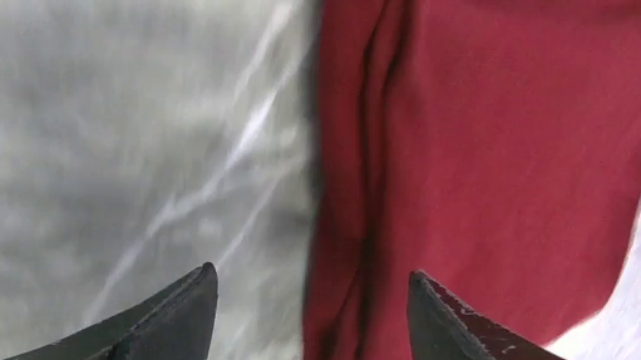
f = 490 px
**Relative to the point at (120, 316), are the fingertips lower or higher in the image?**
The fingertips are higher in the image.

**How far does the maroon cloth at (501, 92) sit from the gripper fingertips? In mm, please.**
My estimate: 107 millimetres.

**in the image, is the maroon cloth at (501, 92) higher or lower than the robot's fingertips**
The maroon cloth at (501, 92) is higher in the image.

